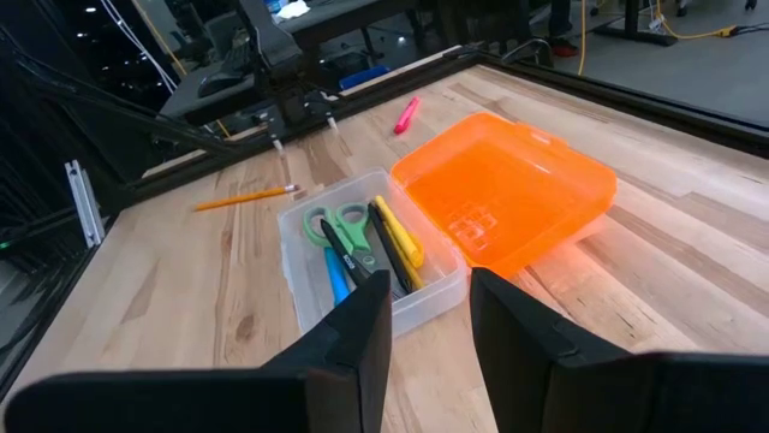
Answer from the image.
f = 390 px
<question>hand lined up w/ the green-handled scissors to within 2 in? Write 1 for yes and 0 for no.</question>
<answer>0</answer>
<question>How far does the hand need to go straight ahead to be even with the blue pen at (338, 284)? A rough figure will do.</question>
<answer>about 8 in</answer>
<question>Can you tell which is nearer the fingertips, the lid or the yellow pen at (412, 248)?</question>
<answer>the yellow pen</answer>
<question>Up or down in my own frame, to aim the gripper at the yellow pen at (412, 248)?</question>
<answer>down</answer>
